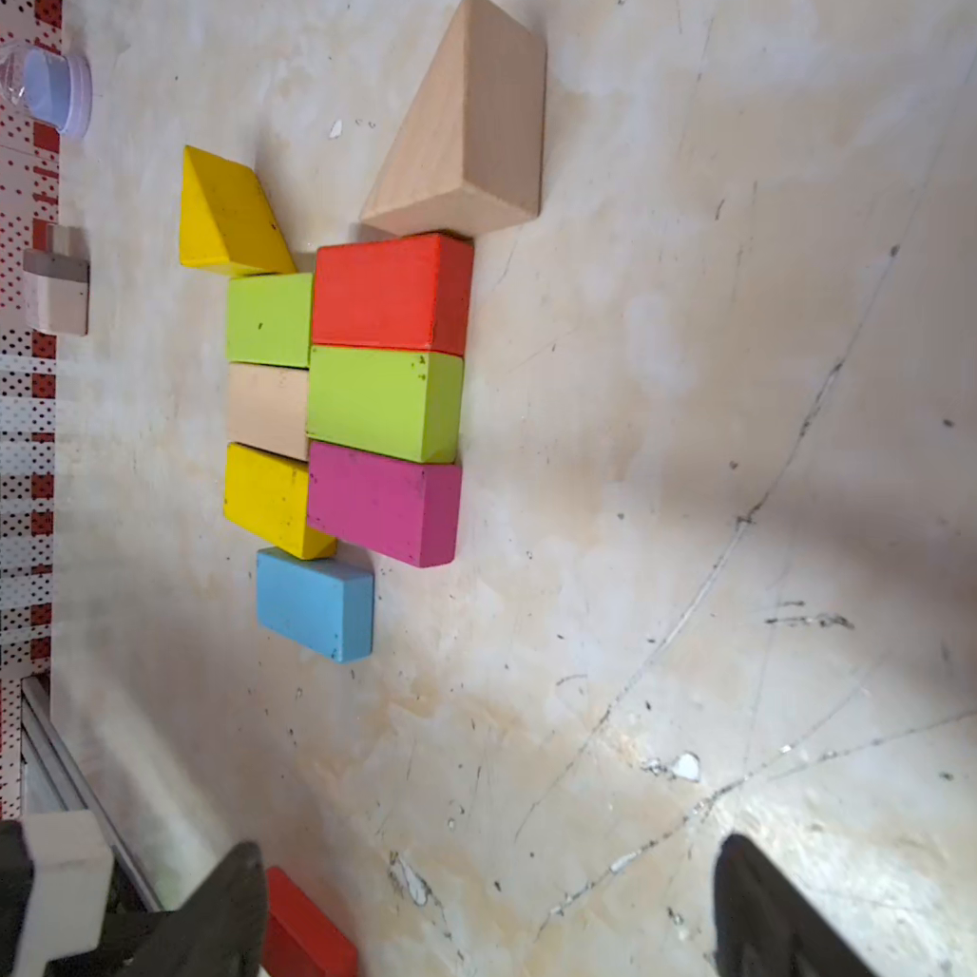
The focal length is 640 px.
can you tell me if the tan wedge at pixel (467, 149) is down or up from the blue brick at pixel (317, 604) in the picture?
Up.
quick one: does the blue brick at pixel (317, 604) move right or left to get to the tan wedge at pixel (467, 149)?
Right.
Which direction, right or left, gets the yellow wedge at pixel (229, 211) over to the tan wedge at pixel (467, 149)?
Right.
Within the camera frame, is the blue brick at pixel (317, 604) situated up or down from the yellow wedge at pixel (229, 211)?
Down.
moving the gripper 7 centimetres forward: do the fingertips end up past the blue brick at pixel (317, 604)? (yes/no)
No.
